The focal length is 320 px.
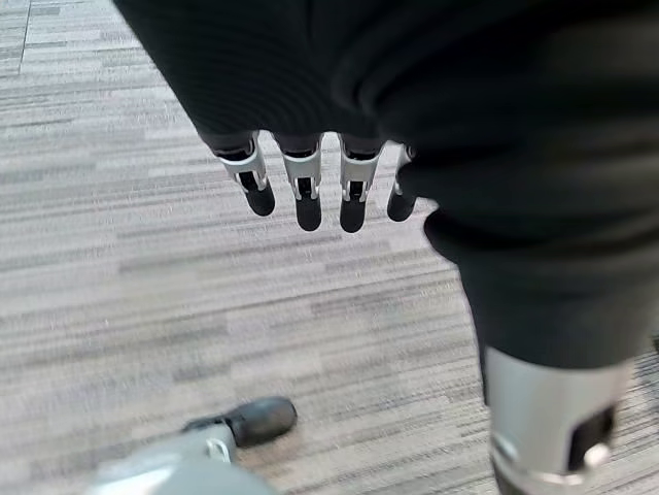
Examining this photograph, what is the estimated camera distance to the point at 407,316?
0.56 metres

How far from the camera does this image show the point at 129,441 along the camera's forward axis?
47.0cm

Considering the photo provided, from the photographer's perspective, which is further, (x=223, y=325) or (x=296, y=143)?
(x=223, y=325)

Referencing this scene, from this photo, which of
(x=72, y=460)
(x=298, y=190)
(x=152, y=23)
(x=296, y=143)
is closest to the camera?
(x=152, y=23)

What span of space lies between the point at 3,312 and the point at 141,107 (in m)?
0.44

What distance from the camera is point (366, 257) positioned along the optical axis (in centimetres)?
58.7

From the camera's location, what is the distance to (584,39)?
0.04 m

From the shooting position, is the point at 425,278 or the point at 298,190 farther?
the point at 425,278

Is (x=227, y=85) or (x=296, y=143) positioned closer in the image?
(x=227, y=85)

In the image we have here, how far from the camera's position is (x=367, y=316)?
1.826ft

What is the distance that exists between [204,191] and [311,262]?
243 mm

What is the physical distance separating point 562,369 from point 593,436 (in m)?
0.02

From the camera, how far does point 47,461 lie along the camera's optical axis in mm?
451

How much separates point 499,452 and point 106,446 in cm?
58.0

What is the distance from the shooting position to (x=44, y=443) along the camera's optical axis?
0.46 metres

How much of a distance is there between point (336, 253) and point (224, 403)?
0.999 feet

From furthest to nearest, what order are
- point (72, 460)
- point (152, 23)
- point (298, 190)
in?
point (72, 460), point (298, 190), point (152, 23)

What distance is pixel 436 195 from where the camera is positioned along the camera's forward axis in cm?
6.4

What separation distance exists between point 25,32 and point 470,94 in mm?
1054

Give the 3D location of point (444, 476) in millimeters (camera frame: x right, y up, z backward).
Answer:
(166, -326, -499)

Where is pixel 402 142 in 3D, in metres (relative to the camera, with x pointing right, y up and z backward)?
(0.014, 0.026, -0.068)

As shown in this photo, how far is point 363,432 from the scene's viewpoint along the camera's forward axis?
0.51 meters

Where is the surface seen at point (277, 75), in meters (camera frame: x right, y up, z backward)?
(-0.013, 0.042, -0.072)
